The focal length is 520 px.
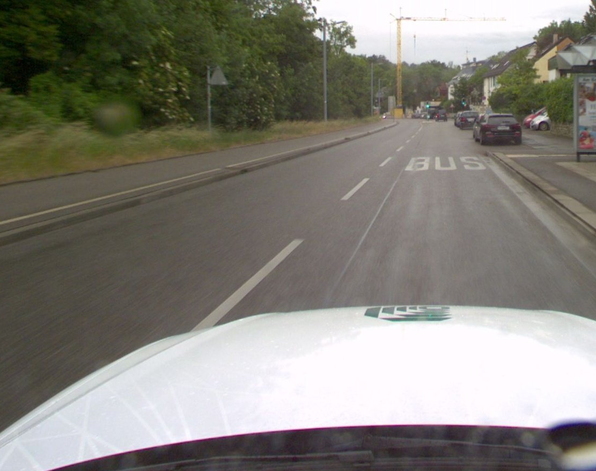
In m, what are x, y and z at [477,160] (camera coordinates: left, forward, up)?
(-5.62, 15.58, 2.19)

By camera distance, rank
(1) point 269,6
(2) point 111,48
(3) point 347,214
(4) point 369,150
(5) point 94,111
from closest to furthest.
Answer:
1. (3) point 347,214
2. (5) point 94,111
3. (2) point 111,48
4. (4) point 369,150
5. (1) point 269,6

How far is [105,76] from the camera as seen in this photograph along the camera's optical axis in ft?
56.7

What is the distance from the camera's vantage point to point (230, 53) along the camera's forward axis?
28.0m

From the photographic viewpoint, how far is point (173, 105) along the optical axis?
779 inches

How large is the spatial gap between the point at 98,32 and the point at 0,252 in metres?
14.2

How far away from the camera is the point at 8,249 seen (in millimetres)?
6467

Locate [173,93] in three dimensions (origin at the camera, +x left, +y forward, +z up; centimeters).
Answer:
(465, 2050, 540)

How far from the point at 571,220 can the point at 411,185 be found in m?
4.49

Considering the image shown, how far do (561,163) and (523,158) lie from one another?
176 cm

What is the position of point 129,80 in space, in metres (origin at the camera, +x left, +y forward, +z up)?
(5.58, 18.22, 5.20)

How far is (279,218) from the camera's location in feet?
25.7

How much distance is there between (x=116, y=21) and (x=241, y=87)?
33.5ft

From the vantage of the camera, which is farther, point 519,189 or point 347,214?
point 519,189

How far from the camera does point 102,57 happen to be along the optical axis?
17.8 meters

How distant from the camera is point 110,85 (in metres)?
17.6

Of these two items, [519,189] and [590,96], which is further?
[590,96]

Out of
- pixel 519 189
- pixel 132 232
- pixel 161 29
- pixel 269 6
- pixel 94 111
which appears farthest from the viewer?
pixel 269 6

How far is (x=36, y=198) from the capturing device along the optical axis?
9237 millimetres

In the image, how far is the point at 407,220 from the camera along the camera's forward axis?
7.34 metres

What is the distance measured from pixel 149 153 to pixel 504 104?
48.8m

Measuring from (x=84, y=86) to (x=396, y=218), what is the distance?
1428cm

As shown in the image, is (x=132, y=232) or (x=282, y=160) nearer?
(x=132, y=232)
